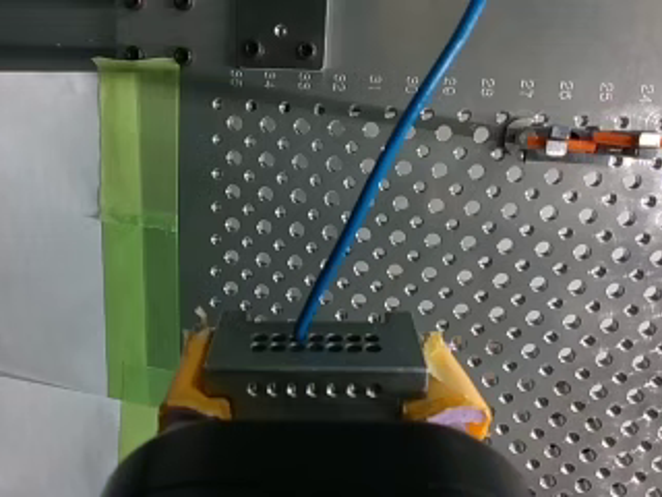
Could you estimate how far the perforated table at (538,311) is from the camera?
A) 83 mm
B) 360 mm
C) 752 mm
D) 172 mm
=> B) 360 mm
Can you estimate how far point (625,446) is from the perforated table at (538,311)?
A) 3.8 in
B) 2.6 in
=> A) 3.8 in
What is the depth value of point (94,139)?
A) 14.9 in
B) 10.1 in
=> A) 14.9 in
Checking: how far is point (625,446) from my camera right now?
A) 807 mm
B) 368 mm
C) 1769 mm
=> B) 368 mm
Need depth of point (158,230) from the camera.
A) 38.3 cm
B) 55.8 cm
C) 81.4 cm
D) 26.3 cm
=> A) 38.3 cm
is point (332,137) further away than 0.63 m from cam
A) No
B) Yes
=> A) No
